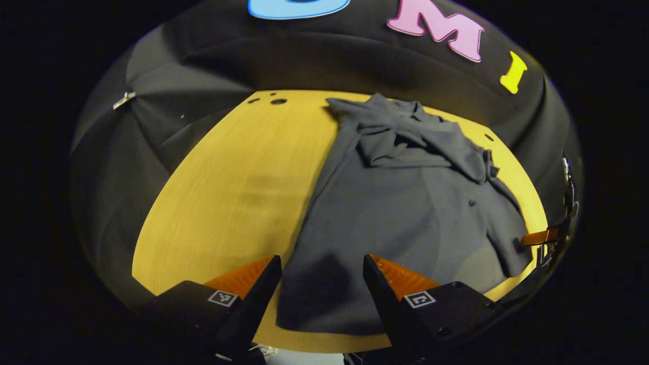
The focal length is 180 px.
(1) If you measured straight from the spot at pixel (429, 260) to the yellow wooden worktop @ (233, 189) with a ruler, what would you get?
Solution: roughly 306 millimeters
(2) Quick one: depth of the buttoned shirt @ (410, 211)?
Solution: I'd estimate 223 millimeters.
(3) Tell me the distance from the viewpoint to the yellow wooden worktop @ (233, 189).
Solution: It's 243 millimeters away.
